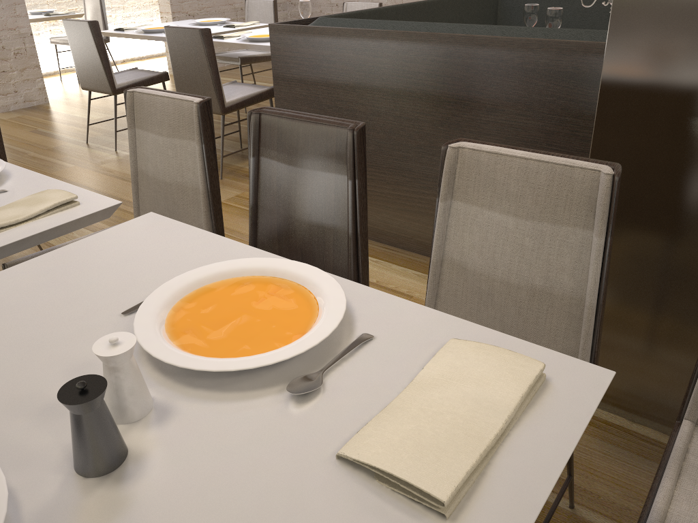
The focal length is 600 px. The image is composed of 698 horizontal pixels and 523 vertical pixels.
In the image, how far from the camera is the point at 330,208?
1.54 meters

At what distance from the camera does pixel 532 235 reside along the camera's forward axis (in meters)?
1.22

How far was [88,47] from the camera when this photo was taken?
4209mm

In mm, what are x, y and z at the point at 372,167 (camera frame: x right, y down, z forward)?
(108, -318, 2781)

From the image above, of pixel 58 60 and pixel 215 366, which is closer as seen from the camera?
pixel 215 366

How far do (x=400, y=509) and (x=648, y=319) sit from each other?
127 centimetres

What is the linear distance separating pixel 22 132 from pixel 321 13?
14.3 ft

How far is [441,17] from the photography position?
3751 mm

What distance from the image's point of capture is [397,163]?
268 cm

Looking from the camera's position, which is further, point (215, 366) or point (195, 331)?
point (195, 331)

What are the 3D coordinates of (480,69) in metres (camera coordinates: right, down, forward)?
(0.50, -0.64, 2.29)

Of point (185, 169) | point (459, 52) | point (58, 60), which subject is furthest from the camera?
point (58, 60)

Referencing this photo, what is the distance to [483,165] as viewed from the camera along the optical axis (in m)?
1.26

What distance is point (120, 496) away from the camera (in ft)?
2.12

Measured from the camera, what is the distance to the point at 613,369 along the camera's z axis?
1.76 m

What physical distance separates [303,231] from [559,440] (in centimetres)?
100

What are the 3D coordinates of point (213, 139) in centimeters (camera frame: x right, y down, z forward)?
(-41, -29, 180)

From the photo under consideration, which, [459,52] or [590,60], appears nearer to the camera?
[590,60]

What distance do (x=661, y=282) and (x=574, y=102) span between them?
2.64 feet

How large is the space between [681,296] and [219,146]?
353cm

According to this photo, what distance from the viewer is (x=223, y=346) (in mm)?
856

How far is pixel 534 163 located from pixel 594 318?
33cm

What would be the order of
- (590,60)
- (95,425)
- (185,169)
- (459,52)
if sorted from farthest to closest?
(459,52) > (590,60) > (185,169) > (95,425)
